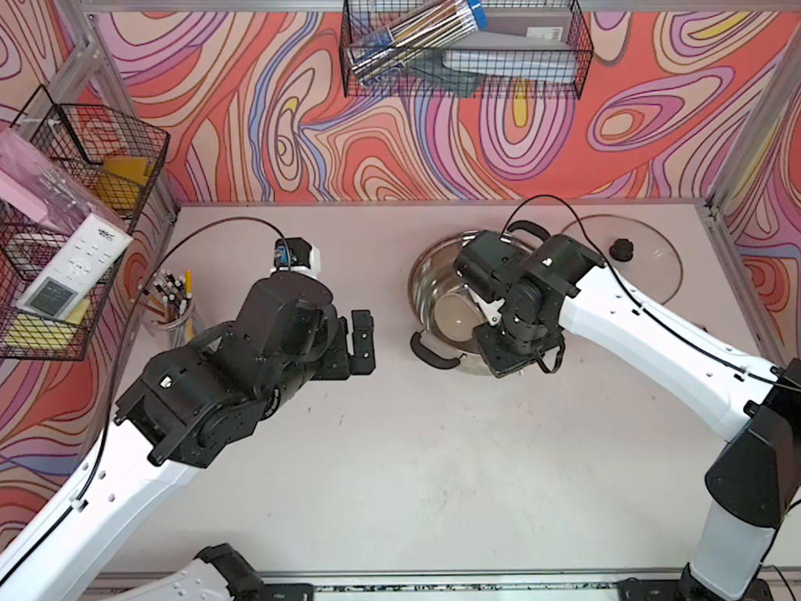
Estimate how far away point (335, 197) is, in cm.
125.8
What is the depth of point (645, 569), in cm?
79.6
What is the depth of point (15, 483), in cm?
79.9
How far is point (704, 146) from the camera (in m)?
1.169
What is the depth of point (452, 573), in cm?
79.5
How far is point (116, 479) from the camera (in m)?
0.402
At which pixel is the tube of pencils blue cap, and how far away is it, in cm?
(430, 28), 80.0 cm
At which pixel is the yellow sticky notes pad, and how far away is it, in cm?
(36, 331), 66.0 cm
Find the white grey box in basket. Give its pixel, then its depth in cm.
(512, 42), 90.1 cm
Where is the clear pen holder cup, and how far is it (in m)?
(164, 297), 0.861 m
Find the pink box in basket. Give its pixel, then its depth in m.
(27, 175), 0.720 m
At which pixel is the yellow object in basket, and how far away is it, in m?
(119, 184), 0.795 m
